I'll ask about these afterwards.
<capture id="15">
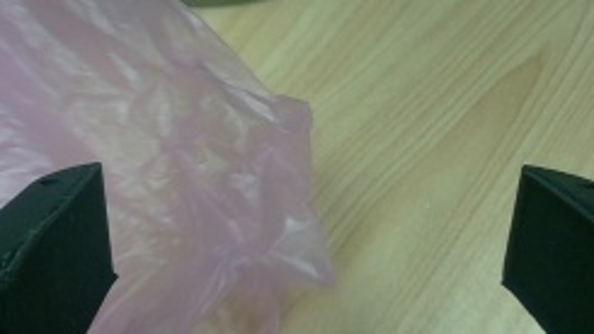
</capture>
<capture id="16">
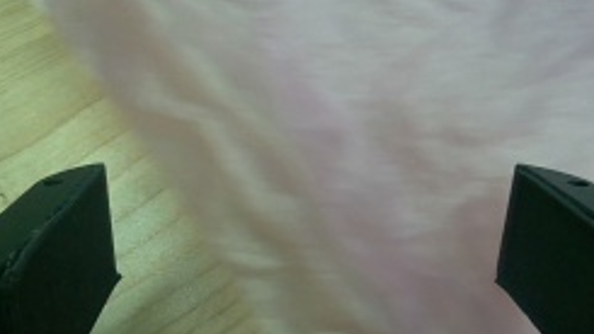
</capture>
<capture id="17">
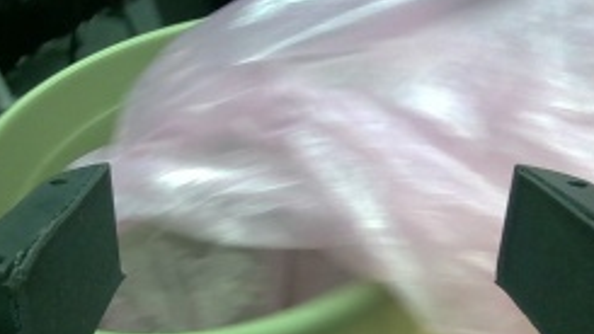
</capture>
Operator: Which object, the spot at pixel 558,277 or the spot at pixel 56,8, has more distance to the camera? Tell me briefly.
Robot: The spot at pixel 56,8, by depth.
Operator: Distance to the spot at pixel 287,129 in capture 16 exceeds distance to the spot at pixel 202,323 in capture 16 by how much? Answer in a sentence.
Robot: The spot at pixel 287,129 in capture 16 sits 1.0 inches further back.
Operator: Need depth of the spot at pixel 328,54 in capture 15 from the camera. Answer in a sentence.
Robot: It's roughly 8.3 inches from the lens.
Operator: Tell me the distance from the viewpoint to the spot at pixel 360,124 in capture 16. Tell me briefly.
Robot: Close to 5.4 inches.
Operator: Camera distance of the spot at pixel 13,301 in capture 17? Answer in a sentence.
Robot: I'd say 2.5 inches.
